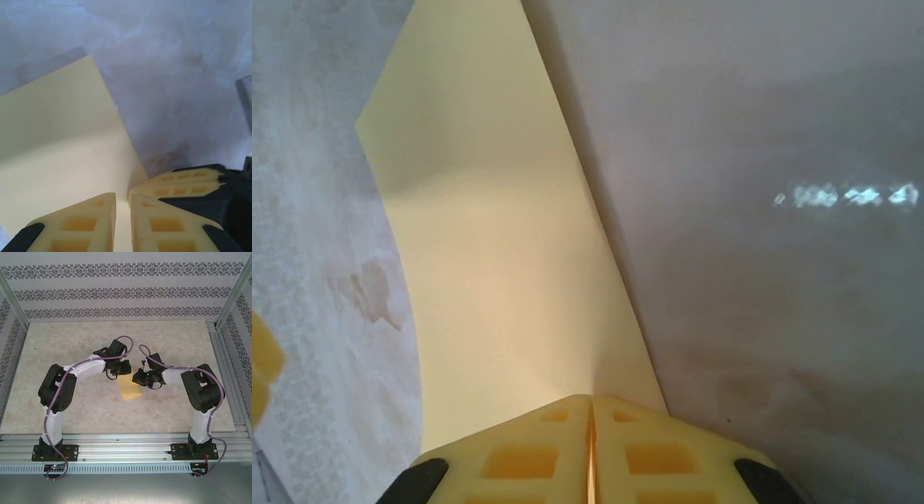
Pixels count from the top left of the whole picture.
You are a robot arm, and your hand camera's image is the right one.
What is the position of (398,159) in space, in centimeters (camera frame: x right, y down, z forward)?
(-5.9, -2.9, 13.2)

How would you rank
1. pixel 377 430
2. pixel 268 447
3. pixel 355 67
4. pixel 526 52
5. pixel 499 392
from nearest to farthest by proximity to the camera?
pixel 526 52 < pixel 499 392 < pixel 355 67 < pixel 377 430 < pixel 268 447

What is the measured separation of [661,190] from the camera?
0.239 ft

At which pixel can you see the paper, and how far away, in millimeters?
[495, 240], 106 millimeters

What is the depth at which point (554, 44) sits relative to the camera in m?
0.08

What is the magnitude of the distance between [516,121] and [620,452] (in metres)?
0.07

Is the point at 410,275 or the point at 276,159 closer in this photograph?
the point at 410,275

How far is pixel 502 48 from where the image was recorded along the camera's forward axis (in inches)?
3.59

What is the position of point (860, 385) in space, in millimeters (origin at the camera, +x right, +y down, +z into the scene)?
(37, 18, 57)

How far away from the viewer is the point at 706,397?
7.4cm

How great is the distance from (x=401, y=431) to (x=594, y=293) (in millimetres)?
139

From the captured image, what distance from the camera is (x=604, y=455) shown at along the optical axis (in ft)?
0.21

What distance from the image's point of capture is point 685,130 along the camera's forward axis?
0.222ft

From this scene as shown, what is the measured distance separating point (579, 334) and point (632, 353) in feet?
0.05

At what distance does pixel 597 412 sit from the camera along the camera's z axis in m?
0.08

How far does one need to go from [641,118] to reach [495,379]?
0.08 metres

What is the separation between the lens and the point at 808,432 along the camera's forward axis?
0.06 metres
